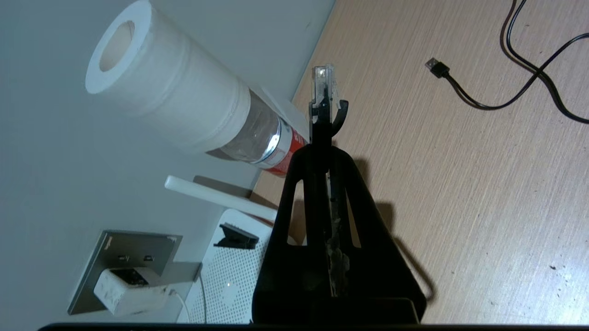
**what is distance of the paper roll near [154, 71] to the camera
Roughly is fine.**
20 cm.

**Planning a pinch grasp on the small white cube adapter: how wide is it? Roughly is fine.**
5 cm.

